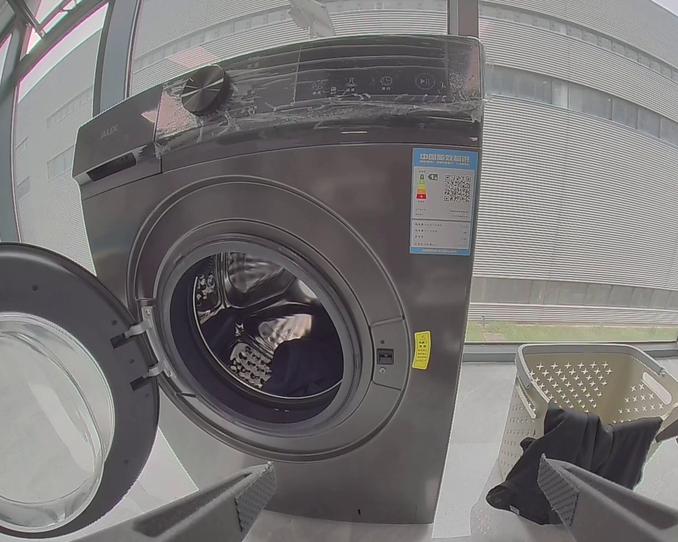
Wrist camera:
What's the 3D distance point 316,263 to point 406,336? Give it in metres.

~0.139 metres

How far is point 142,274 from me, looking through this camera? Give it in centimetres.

~40.5 centimetres

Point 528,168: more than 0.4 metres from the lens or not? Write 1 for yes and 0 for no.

1

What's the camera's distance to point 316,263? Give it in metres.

~0.336 metres

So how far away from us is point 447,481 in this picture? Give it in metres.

~0.547 metres

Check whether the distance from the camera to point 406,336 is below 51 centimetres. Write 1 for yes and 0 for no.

1

